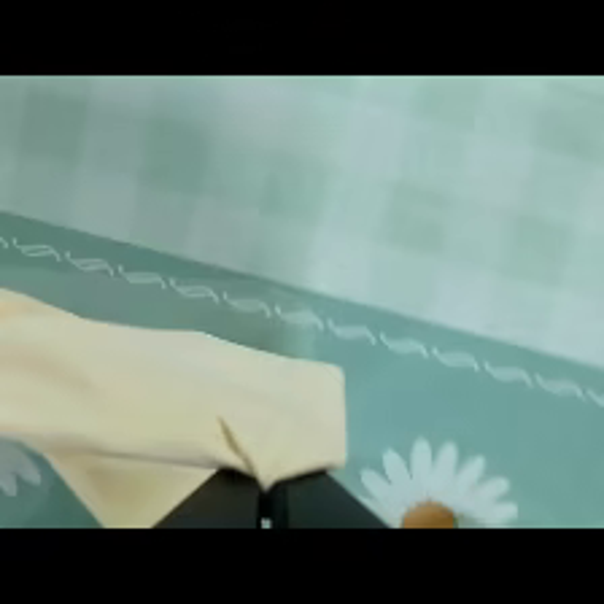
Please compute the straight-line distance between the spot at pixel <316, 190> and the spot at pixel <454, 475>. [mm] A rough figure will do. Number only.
216
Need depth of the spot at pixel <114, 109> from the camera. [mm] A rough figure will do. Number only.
402
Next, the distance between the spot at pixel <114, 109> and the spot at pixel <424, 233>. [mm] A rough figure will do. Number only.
219
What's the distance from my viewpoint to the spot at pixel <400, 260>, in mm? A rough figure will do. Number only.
411
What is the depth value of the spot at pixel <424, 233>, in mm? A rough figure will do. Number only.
409
